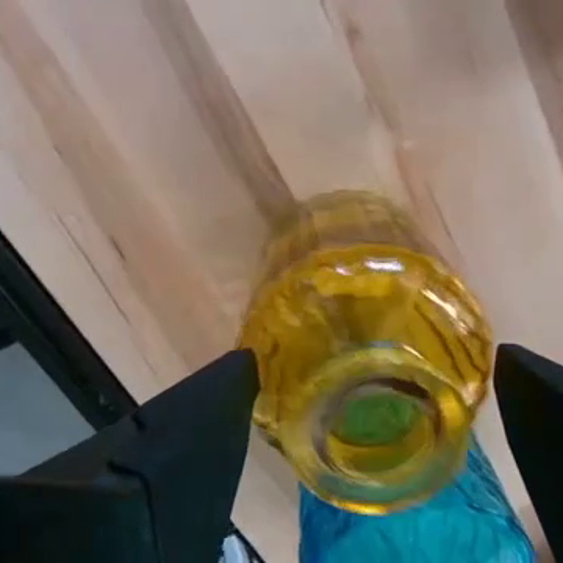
Operator: What's the left/right, up/down, in/out move that gets the jaws onto the yellow vase?
Robot: 3 millimetres to the left, 13 millimetres up and 10 millimetres back
